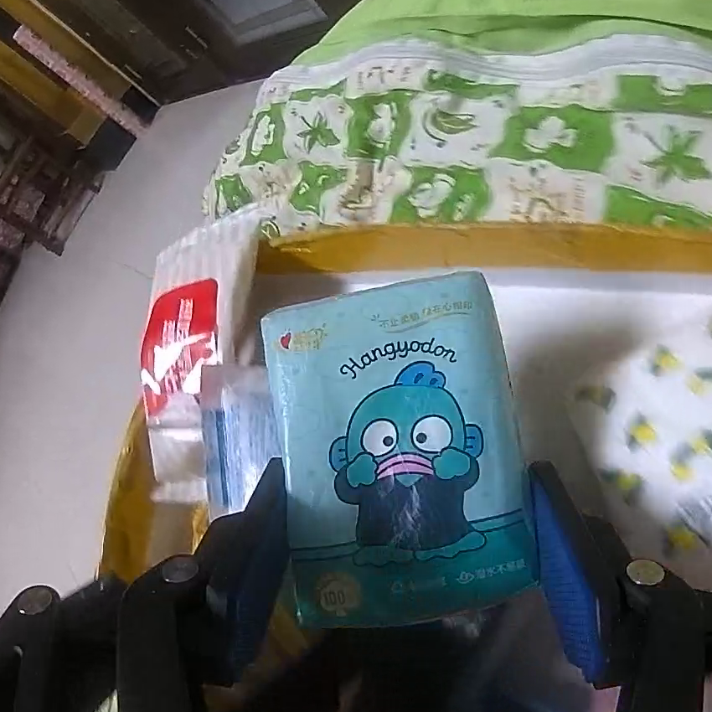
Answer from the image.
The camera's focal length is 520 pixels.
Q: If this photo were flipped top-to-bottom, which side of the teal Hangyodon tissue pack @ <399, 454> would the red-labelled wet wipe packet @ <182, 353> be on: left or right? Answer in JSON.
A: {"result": "left"}
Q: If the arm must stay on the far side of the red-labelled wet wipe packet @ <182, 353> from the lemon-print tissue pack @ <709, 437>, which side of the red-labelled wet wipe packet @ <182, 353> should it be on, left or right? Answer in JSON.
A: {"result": "left"}
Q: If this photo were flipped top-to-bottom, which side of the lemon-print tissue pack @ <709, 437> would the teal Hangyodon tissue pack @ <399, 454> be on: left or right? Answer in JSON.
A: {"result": "left"}
